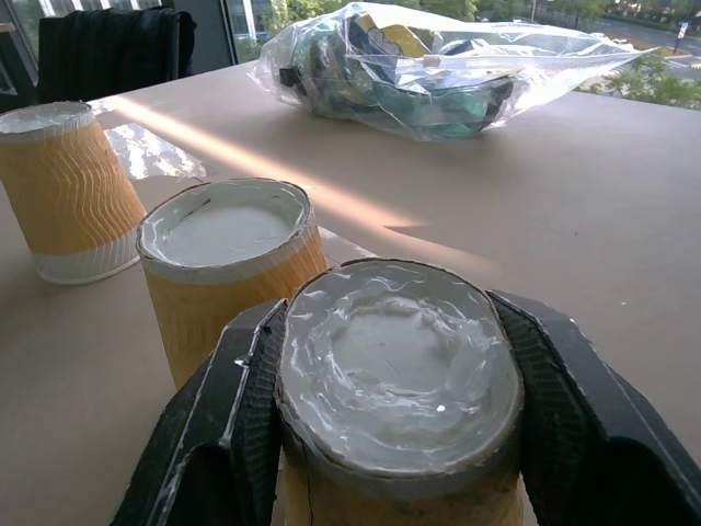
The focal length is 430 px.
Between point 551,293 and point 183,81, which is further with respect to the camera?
point 183,81

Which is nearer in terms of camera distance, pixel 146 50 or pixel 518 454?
pixel 518 454

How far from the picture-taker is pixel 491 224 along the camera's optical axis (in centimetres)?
27.8

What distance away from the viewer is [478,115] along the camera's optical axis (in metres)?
0.343

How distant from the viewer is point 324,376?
80mm

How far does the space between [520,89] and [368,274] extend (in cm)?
30.2

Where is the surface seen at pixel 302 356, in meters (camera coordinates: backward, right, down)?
(-0.084, -0.008, 0.018)

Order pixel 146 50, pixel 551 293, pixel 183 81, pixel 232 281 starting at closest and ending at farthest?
pixel 232 281 < pixel 551 293 < pixel 183 81 < pixel 146 50

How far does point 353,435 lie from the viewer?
7.0cm

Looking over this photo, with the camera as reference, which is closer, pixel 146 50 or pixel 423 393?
pixel 423 393

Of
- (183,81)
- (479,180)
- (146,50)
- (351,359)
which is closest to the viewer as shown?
(351,359)

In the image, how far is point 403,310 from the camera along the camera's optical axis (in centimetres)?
9.4

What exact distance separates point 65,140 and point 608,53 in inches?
15.67

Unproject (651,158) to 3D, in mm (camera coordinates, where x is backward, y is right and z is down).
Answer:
(-335, 239, -83)

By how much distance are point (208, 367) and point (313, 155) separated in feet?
1.121

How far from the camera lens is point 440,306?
0.308 ft

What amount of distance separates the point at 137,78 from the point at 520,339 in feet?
3.238

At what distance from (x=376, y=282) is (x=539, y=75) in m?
0.315

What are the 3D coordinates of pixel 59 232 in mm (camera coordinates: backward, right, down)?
(-231, -154, -17)

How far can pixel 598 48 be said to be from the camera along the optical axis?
1.159 feet

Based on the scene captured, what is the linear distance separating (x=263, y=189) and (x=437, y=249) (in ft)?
0.460

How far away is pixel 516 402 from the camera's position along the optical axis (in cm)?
7.2

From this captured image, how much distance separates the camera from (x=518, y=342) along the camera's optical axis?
0.271 feet
